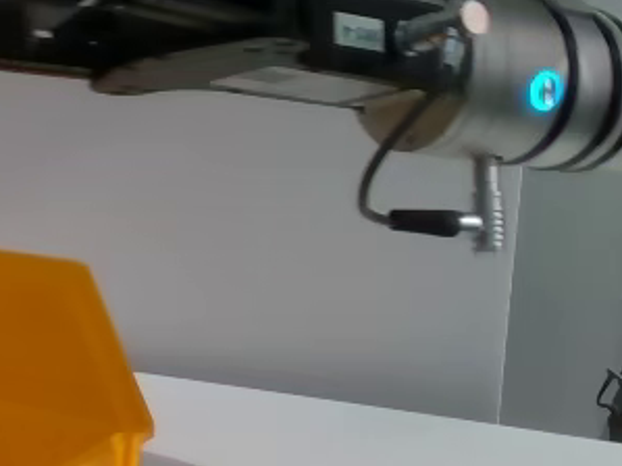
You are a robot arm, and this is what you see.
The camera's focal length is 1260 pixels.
Along the camera's viewing axis, the spot at pixel x=608, y=342 is 2686 millimeters out.
The z-distance from the camera to the spot at pixel x=494, y=263 is 799 millimeters.
The spot at pixel x=352, y=184 appears at a camera distance of 805 millimeters.
